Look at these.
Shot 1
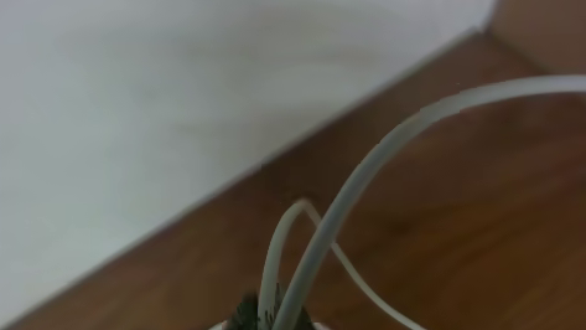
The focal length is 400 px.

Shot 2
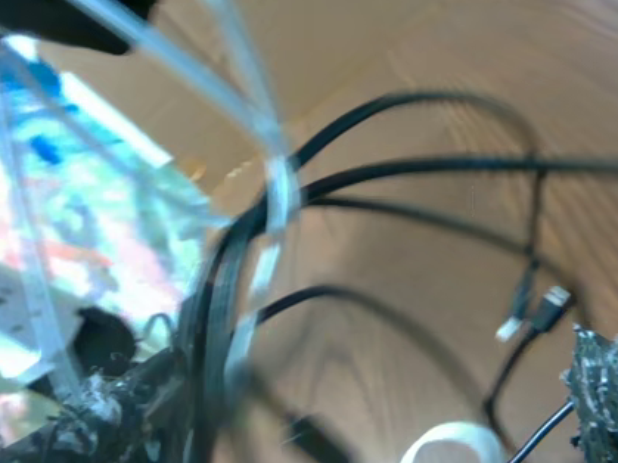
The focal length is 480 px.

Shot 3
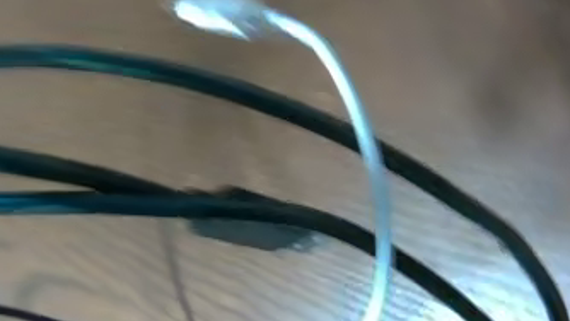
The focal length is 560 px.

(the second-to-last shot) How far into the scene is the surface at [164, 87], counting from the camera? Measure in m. 0.915
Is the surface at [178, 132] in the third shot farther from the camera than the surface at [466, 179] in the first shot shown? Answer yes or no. no
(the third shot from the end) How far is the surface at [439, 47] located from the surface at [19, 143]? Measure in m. 0.338
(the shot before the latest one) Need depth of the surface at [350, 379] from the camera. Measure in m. 0.421
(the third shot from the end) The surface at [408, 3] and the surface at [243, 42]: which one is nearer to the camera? surface at [243, 42]
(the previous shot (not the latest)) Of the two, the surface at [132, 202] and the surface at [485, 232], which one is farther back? surface at [132, 202]
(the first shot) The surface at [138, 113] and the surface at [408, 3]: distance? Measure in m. 0.208
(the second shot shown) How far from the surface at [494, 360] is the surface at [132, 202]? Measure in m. 0.899
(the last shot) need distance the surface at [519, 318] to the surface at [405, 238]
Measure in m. 0.044
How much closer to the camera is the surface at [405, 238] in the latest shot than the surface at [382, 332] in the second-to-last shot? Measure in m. 0.227
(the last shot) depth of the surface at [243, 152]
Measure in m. 0.244
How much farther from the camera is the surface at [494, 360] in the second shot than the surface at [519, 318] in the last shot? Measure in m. 0.152
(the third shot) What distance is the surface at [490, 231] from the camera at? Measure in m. 0.185
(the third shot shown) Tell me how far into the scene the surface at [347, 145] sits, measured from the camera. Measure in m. 0.214
